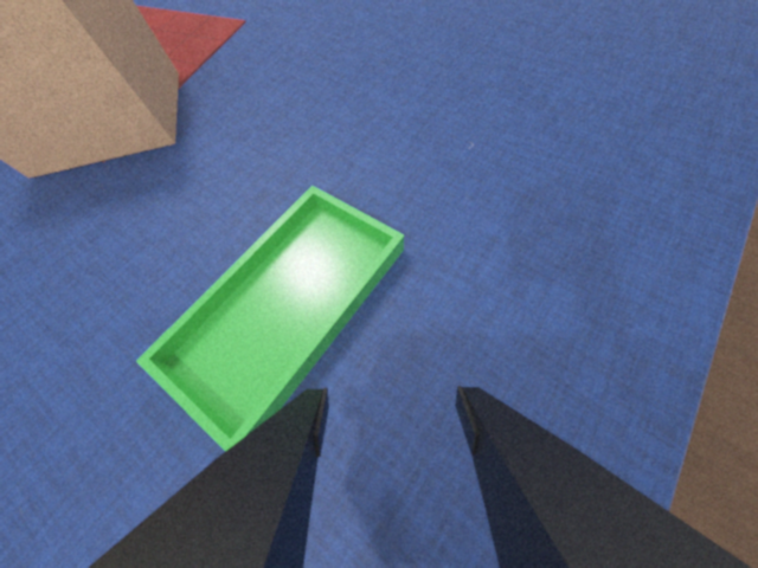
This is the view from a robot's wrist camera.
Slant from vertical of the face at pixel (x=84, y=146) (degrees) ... 0
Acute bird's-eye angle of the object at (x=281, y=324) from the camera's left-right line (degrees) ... 54
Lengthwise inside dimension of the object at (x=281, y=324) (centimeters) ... 12.2
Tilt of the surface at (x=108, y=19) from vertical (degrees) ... 0
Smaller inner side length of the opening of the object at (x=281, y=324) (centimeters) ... 5.9
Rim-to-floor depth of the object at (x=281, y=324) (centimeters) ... 1.1
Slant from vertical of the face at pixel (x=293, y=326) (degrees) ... 90
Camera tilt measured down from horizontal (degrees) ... 64
